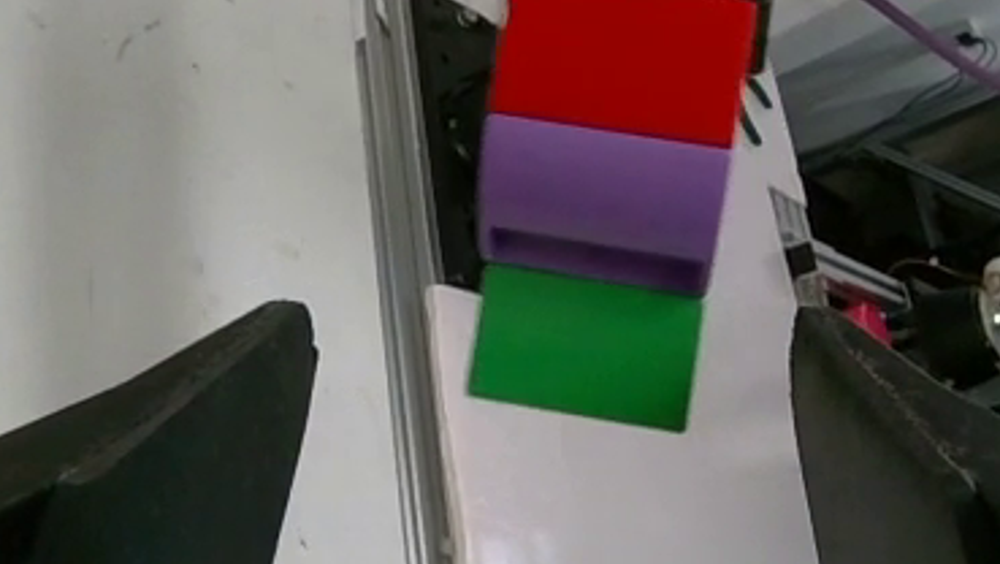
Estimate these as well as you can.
Width of the red-on-green brick seen at (594, 348) greater than 0.007m? Answer yes or no.
yes
Estimate the distance between the camera and the red-on-green brick seen at (594, 348). (Unit: m)
0.146
Longest visible extent of the red-on-green brick seen at (594, 348)? (Unit: m)
0.030
